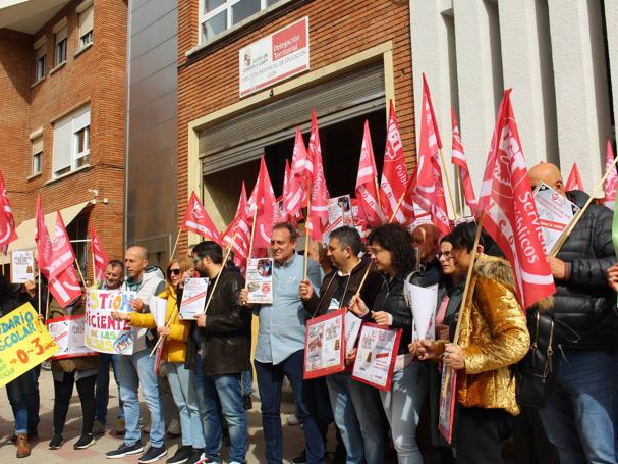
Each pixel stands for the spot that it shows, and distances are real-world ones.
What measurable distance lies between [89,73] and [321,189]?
39.1ft

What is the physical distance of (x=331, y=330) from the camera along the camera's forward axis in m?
4.02

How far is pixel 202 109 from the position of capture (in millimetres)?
11286

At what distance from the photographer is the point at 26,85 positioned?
768 inches

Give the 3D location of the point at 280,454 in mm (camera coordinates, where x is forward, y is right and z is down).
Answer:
(4605, -223, 1739)

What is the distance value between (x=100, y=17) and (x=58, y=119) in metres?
3.58

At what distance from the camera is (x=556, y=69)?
20.9 feet

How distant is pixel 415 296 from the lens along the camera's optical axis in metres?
3.29

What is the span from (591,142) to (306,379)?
12.8ft

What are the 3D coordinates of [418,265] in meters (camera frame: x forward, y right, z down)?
(4.27, 0.80, 0.24)

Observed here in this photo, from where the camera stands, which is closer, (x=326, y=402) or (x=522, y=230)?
(x=522, y=230)

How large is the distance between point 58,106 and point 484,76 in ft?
46.1

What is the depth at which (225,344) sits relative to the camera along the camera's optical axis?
4767 millimetres

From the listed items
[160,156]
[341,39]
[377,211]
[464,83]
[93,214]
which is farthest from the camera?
[93,214]

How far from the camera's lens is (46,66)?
60.6ft

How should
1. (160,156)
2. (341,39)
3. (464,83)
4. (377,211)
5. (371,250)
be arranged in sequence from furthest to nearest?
(160,156) → (341,39) → (464,83) → (377,211) → (371,250)

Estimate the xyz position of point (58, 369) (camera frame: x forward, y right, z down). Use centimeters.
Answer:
(600, -254, 140)

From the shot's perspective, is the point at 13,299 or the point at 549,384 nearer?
the point at 549,384

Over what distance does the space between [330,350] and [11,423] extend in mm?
5535

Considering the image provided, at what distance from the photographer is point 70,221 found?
15.1 m

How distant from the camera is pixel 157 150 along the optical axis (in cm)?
1242

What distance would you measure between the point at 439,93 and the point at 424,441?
446cm

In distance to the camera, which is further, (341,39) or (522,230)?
(341,39)
